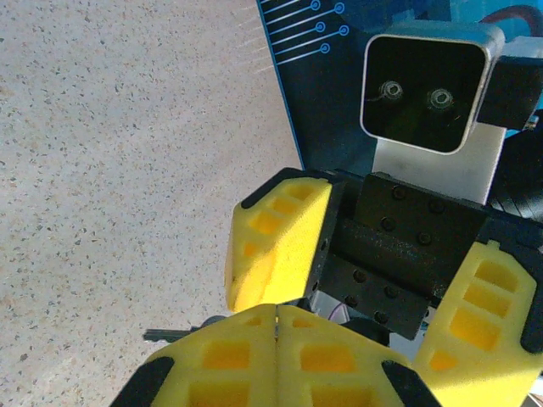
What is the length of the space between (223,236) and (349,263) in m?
0.240

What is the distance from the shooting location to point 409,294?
0.477 ft

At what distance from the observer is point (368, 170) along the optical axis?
671mm

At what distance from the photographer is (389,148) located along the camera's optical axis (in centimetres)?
15.1

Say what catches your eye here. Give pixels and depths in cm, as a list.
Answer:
- speckled beige table [111, 170]: 25.3 cm

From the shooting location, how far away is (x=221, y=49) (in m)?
0.435

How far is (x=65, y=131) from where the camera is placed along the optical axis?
0.223 metres

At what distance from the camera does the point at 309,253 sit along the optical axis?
0.140 m

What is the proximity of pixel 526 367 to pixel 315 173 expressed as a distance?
0.100m

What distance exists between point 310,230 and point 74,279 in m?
0.171

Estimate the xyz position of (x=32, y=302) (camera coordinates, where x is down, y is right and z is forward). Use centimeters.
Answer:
(5.8, -14.0, 19.1)

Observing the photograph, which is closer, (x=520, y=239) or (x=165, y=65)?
(x=520, y=239)

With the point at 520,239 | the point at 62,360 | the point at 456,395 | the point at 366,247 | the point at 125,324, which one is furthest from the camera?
the point at 125,324

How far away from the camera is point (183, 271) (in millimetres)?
312

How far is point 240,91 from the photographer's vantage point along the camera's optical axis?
47.0 centimetres

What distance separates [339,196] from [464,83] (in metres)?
0.063

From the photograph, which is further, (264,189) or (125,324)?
(125,324)

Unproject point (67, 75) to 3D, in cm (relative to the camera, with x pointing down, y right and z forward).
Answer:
(-9.0, -14.4, 23.0)
